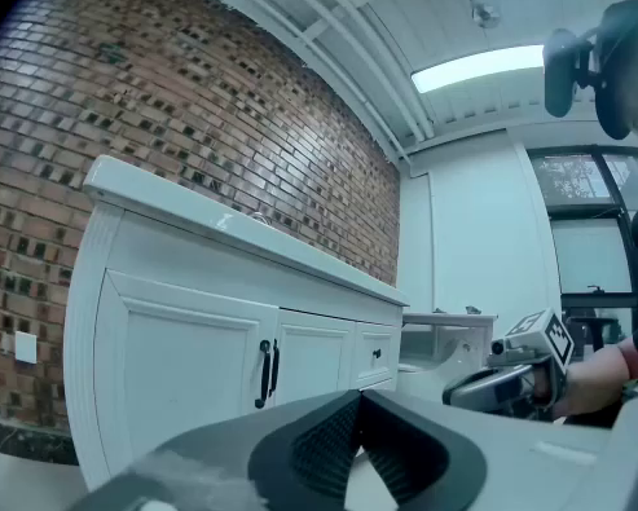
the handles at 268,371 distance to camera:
34.7 cm
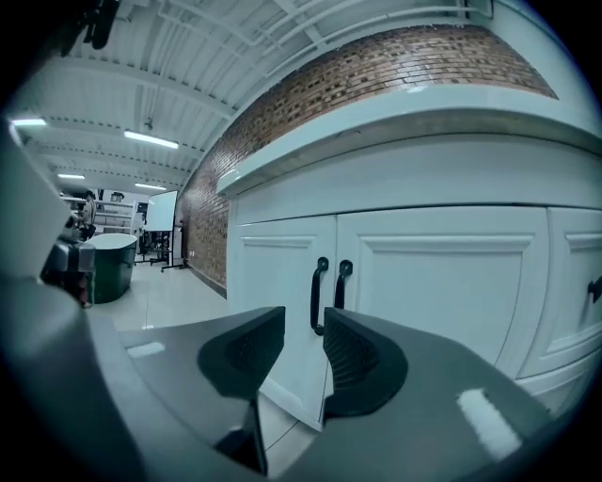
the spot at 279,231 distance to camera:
26.2 cm
